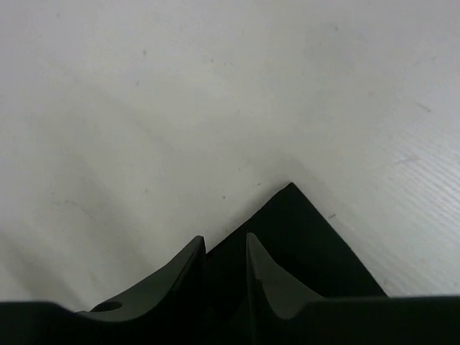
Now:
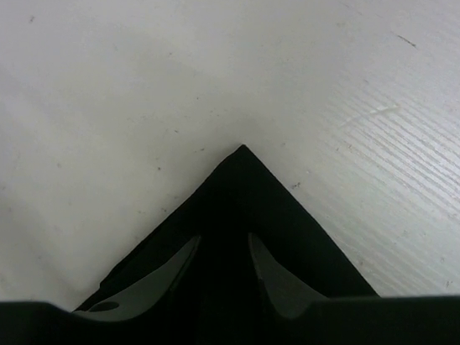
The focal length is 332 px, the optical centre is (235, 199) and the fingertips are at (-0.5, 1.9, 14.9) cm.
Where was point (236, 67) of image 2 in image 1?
[288, 123]
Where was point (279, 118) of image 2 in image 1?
[321, 163]
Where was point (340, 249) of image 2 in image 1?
[367, 270]
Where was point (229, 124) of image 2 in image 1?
[281, 166]
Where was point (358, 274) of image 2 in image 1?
[378, 287]
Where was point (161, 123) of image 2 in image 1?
[228, 163]
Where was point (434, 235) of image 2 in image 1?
[447, 263]
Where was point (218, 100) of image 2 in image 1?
[273, 147]
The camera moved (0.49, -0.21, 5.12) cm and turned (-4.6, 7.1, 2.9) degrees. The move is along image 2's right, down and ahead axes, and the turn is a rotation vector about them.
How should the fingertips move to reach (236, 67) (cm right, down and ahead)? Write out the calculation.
Same point in image 1: (288, 123)
Lens distortion: small
With the camera's turn undone = (288, 123) rotated by (4.6, -7.1, -2.9) degrees = (243, 94)
Parallax in y = 94 − 67 = 27 px
Pixels from centre = 94 − 199 = -105 px
Depth = (focal length × move down − pixels from centre × move ahead) ÷ parallax = (332 × (-0.21) − (-105) × 5.12) ÷ 27 = (-69.72 − (-537.6)) ÷ 27 = 467.88 ÷ 27 = 17.3 cm
Right of the camera = (x − centre x) × depth ÷ focal length = (236 − 235) × 17.3 ÷ 332 = 0.1 cm
Down from the camera = (y − centre y) × depth ÷ focal length = (67 − 199) × 17.3 ÷ 332 = -6.9 cm
Offset = (right, down, depth) − fingertips = (0.1, -6.9, 17.3) − (-0.5, 1.9, 14.9) = (0.6, -8.8, 2.4) cm
Between the fingers? no
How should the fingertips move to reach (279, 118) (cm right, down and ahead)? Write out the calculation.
Same point in image 1: (321, 163)
Lens distortion: small
With the camera's turn undone = (321, 163) rotated by (4.6, -7.1, -2.9) degrees = (276, 134)
Parallax in y = 134 − 118 = 16 px
Pixels from centre = 134 − 199 = -65 px
Depth = (focal length × move down − pixels from centre × move ahead) ÷ parallax = (332 × (-0.21) − (-65) × 5.12) ÷ 16 = (-69.72 − (-332.8)) ÷ 16 = 263.08 ÷ 16 = 16.4 cm
Right of the camera = (x − centre x) × depth ÷ focal length = (279 − 235) × 16.4 ÷ 332 = 2.2 cm
Down from the camera = (y − centre y) × depth ÷ focal length = (118 − 199) × 16.4 ÷ 332 = -4.0 cm
Offset = (right, down, depth) − fingertips = (2.2, -4.0, 16.4) − (-0.5, 1.9, 14.9) = (2.7, -5.9, 1.5) cm
Between the fingers? no
